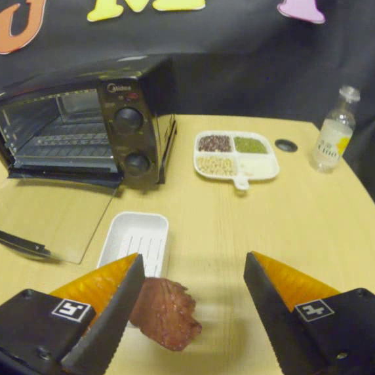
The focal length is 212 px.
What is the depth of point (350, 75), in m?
0.498
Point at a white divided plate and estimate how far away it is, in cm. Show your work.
Location: (261, 166)
Edge pixels: (193, 159), (277, 162)
Size in the image = √((277 - 193)² + (162 - 159)²) = 84 px
Physical size ≈ 16.0 cm
Depth = focal length × physical size / size in the image = 212 × 16.0 / 84 = 40.4 cm
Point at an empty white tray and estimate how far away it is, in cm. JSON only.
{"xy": [135, 241], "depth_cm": 25.3}
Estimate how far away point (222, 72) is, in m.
0.553
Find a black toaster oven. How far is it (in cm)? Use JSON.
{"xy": [87, 133], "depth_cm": 40.6}
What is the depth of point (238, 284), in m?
0.213
